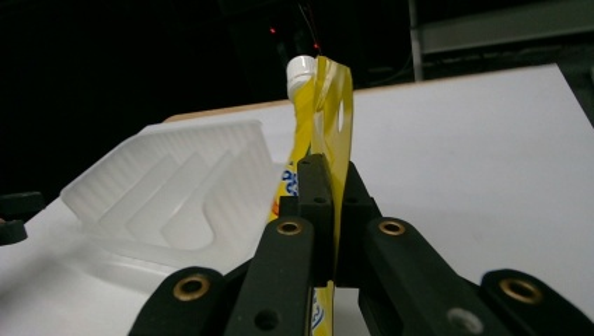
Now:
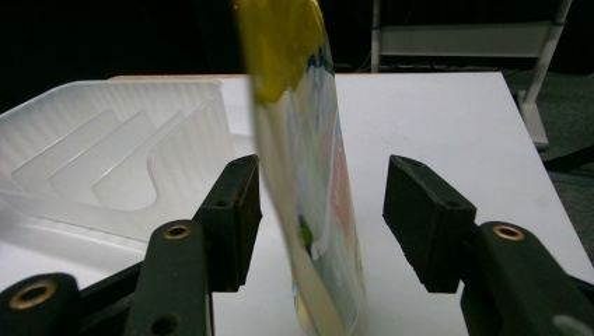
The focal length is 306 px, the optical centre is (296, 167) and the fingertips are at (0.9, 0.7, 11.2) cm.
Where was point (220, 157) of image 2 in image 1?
[266, 189]
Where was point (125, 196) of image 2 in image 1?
[187, 237]
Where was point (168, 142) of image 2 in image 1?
[220, 182]
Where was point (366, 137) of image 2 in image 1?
[409, 154]
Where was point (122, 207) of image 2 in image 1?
[186, 247]
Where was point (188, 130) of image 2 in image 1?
[235, 169]
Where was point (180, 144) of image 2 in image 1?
[229, 183]
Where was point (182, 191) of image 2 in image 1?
[235, 228]
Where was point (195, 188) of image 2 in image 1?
[246, 223]
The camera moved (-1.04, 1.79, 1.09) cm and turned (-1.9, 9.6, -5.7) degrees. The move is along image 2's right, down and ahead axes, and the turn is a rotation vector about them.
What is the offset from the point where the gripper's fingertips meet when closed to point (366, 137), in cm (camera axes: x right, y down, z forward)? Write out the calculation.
Match in image 1: (409, 154)
Lens distortion: small
Without the rotation = (409, 154) rotated by (1.9, -9.6, 5.7) degrees = (355, 153)
Shift in y = 153 - 137 = 16 px
Pixels from centre = 153 - 167 = -14 px
Depth = (focal length * move down - pixels from centre * move ahead) / shift = (306 * 1.79 - (-14) * 1.09) / 16 = (547.74 - (-15.26)) / 16 = 563 / 16 = 35.2 cm
Right of the camera = (x - centre x) * depth / focal length = (366 - 296) * 35.2 / 306 = 8.1 cm
Down from the camera = (y - centre y) * depth / focal length = (137 - 167) * 35.2 / 306 = -3.5 cm
From the fingertips = (right, down, depth) - fingertips = (8.1, -3.5, 35.2) - (0.9, 0.7, 11.2) = (7.2, -4.2, 24.0) cm
If I closed now, would that point be between the fingertips? no
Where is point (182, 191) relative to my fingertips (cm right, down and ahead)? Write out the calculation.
Match in image 1: (235, 228)
Lens distortion: small
Without the rotation = (235, 228) rotated by (1.9, -9.6, 5.7) degrees = (174, 211)
Shift in y = 211 - 191 = 20 px
Pixels from centre = 211 - 167 = 44 px
Depth = (focal length * move down - pixels from centre * move ahead) / shift = (306 * 1.79 - 44 * 1.09) / 20 = (547.74 - 47.96) / 20 = 499.78 / 20 = 25.0 cm
Right of the camera = (x - centre x) * depth / focal length = (182 - 296) * 25.0 / 306 = -9.3 cm
Down from the camera = (y - centre y) * depth / focal length = (191 - 167) * 25.0 / 306 = 2.0 cm
From the fingertips = (right, down, depth) - fingertips = (-9.3, 2.0, 25.0) - (0.9, 0.7, 11.2) = (-10.2, 1.3, 13.8) cm
If I closed now, would that point be between the fingertips? no
